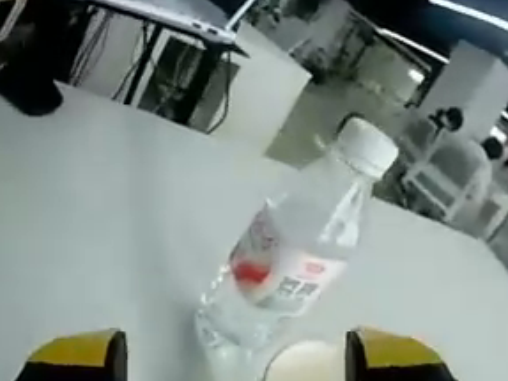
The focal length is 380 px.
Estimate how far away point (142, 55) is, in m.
1.45
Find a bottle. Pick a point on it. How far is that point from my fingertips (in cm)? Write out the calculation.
Where the fingertips would meet: pixel (264, 321), depth ~ 12.8 cm
Bottle: pixel (294, 248), depth ~ 18.7 cm
Forward = object depth - fingertip depth = 18.7 - 12.8 = 5.9 cm
Right of the fingertips ~ 2.0 cm
Down from the fingertips ~ -1.4 cm
Straight-line distance = sqrt(forward**2 + right**2 + down**2) = sqrt(5.9**2 + 2.0**2 + (-1.4)**2) = 6.4 cm
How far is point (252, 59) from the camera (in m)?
1.86
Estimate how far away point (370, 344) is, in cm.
9.3
